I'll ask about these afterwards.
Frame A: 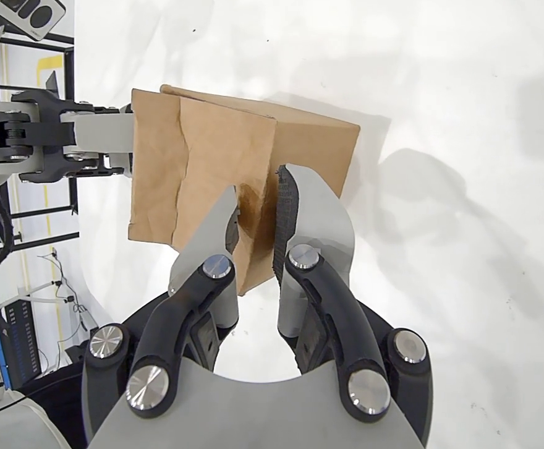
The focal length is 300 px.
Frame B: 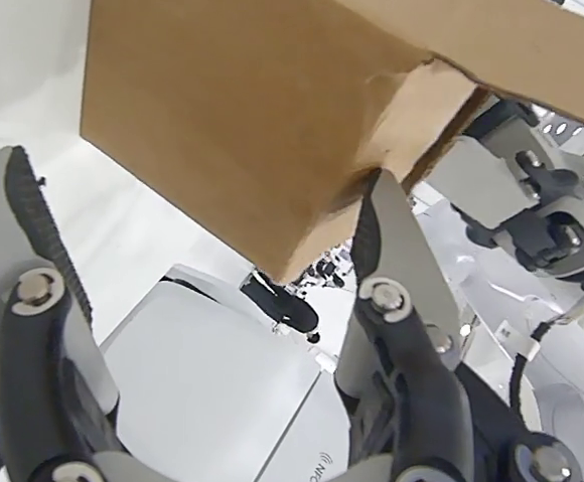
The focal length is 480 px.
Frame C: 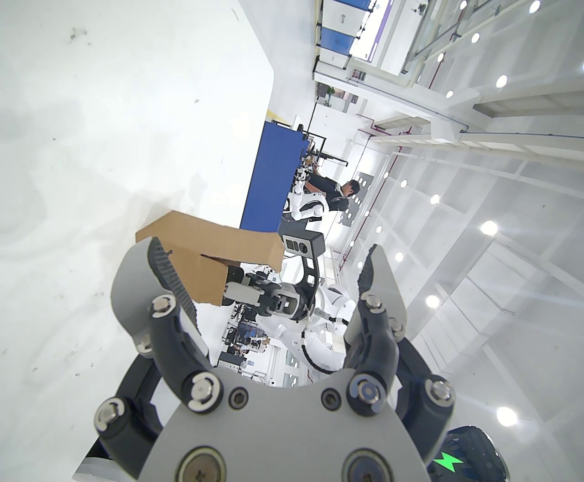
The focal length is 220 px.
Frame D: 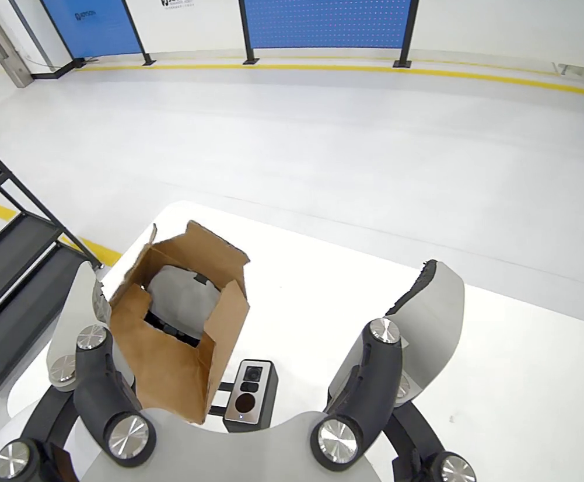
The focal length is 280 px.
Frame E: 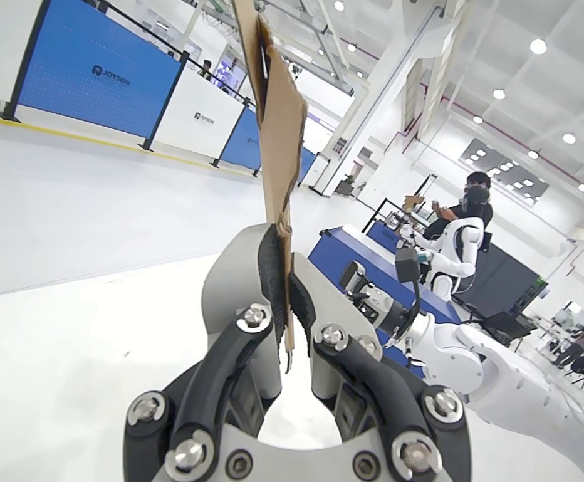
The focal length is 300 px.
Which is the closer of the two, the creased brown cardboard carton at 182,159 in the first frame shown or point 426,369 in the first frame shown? Point 426,369 in the first frame shown
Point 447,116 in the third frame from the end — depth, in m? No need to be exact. 5.00 meters
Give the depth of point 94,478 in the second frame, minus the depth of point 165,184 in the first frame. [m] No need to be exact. -0.08 meters
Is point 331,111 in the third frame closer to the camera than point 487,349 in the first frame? No
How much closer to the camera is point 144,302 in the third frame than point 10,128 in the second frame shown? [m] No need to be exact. 0.04 meters
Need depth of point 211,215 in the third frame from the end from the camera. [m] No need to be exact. 0.49 meters
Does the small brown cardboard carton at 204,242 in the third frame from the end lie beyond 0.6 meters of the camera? No
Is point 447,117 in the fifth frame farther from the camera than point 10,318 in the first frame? Yes
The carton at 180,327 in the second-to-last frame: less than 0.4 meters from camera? Yes
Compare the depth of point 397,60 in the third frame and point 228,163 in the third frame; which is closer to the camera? Point 228,163 in the third frame
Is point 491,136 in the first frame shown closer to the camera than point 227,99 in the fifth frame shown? Yes
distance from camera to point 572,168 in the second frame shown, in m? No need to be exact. 0.22 meters
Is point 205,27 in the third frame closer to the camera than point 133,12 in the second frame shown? No
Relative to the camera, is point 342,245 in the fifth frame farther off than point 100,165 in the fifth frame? No
